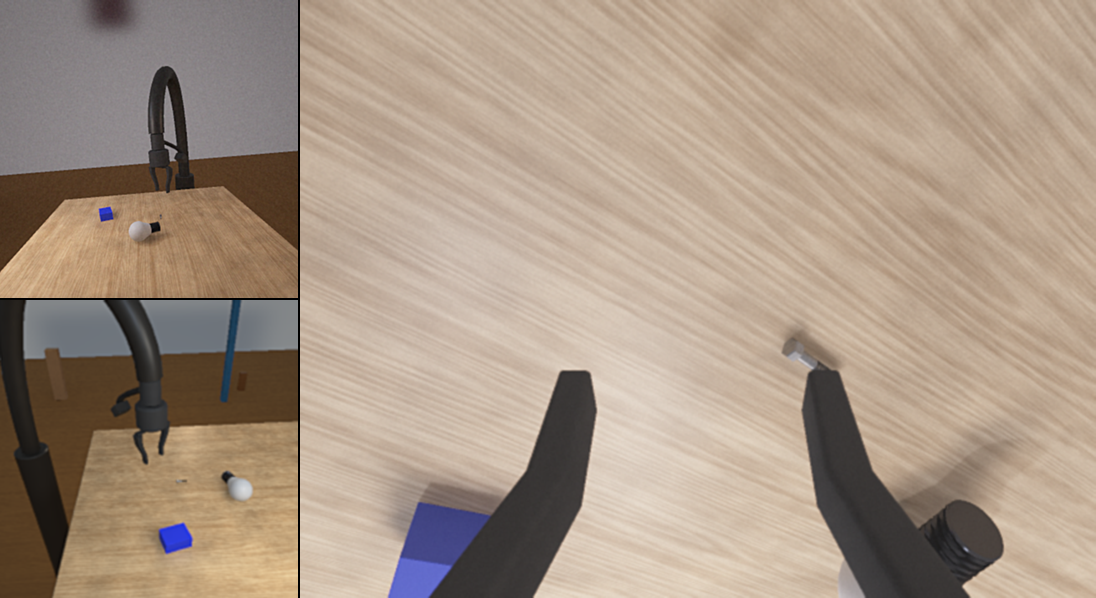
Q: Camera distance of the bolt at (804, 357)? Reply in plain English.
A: Maybe 19.9 centimetres.
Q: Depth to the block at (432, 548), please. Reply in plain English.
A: Roughly 24.3 centimetres from the viewpoint.
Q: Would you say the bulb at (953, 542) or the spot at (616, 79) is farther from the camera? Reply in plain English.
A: I'd go with the bulb at (953, 542).
